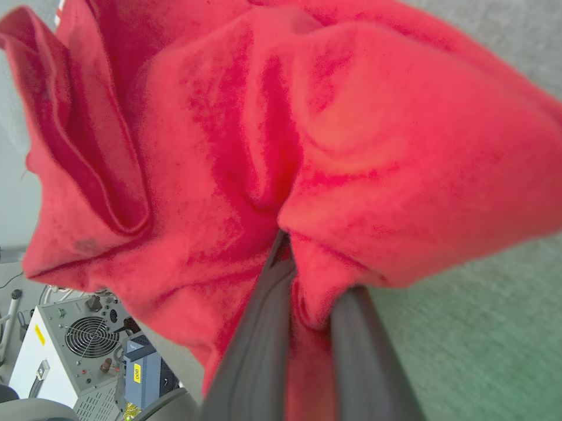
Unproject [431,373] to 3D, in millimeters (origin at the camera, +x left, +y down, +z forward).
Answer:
(-48, 52, 86)

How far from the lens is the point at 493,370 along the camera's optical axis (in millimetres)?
77

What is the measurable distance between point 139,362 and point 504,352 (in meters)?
0.549

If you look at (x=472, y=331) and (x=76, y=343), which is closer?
(x=472, y=331)

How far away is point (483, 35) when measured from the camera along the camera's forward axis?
0.075 meters

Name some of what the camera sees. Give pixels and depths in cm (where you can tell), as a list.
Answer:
- fan (84, 340): 72.7 cm
- garment (295, 146)

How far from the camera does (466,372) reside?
0.265 ft

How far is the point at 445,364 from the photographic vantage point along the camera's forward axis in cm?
8.4

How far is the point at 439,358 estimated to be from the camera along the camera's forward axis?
0.278ft

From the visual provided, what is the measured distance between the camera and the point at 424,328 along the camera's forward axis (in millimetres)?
87

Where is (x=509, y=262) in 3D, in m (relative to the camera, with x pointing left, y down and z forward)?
(-0.063, 0.014, 0.073)

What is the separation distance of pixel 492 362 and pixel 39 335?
95.2 centimetres

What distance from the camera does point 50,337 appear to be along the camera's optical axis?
69.1cm

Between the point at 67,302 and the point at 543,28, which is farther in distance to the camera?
the point at 67,302

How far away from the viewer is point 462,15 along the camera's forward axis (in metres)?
0.077

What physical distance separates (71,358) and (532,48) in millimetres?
902

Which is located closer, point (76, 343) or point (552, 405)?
point (552, 405)

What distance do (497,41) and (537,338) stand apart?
0.274ft
